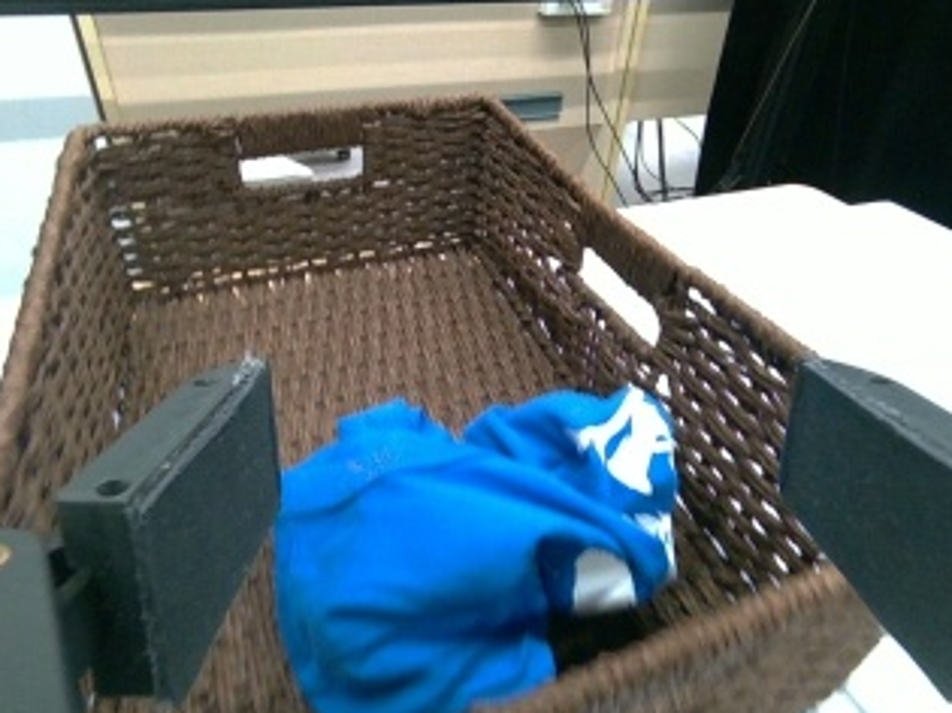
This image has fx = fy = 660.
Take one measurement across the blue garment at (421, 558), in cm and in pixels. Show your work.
Actual size: about 13.9 cm
Edges: (275, 567), (670, 544)
Size in the image = sqrt((670 - 275)^2 + (567 - 544)^2) = 396 px
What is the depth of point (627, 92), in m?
1.60
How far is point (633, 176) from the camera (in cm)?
176.3
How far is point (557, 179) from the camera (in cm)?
37.4
